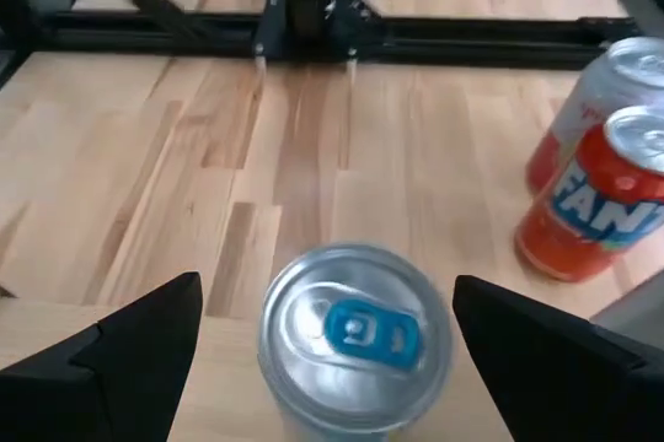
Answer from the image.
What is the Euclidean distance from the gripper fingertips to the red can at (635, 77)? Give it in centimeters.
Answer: 27.4
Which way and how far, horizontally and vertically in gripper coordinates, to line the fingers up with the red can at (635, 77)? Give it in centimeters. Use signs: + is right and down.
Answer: [20.4, -5.3]
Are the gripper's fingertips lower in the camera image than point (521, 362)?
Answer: no
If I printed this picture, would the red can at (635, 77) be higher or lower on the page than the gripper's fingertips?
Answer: higher
